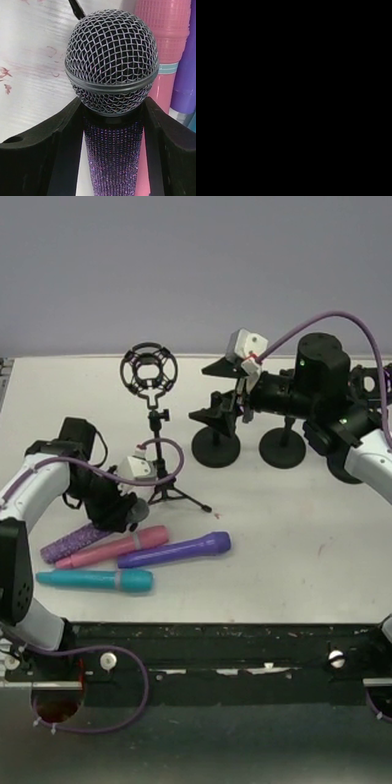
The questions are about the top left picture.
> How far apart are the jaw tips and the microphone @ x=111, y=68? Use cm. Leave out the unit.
5.8
